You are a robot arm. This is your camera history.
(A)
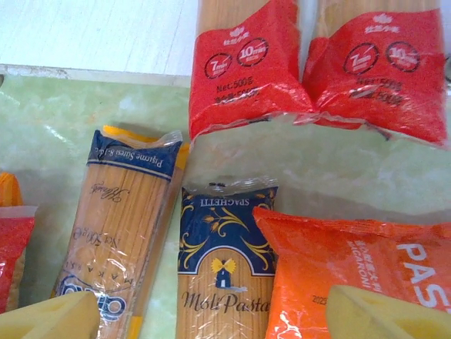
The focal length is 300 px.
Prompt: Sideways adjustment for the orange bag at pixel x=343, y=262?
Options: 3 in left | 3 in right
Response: 3 in right

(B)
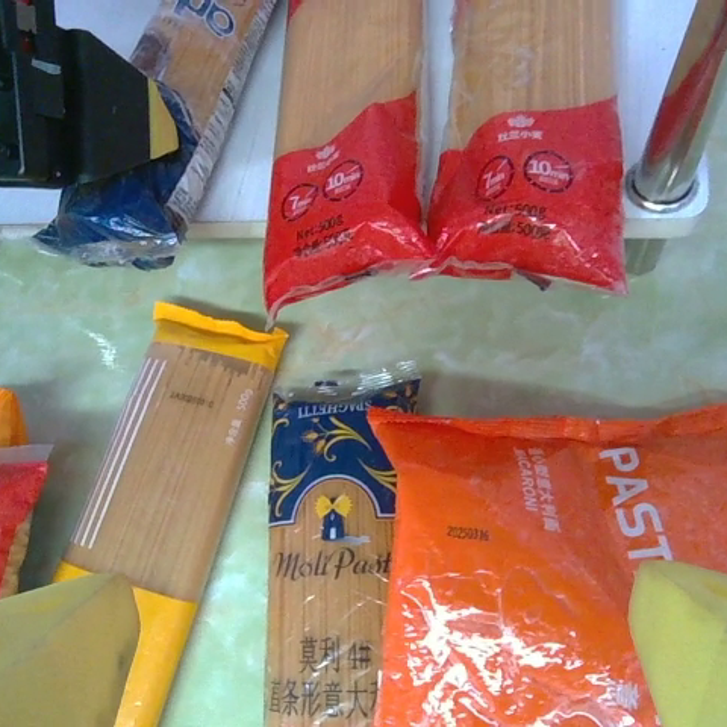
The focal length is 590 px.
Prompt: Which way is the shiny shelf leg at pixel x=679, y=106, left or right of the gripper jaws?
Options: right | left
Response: right

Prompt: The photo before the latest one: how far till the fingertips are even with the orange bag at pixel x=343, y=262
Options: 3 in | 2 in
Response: 3 in

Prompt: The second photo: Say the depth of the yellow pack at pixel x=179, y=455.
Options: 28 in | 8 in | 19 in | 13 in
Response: 13 in

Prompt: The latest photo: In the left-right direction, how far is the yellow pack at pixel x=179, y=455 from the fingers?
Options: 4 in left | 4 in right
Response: 4 in left

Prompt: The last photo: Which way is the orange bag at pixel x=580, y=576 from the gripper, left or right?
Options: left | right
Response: right

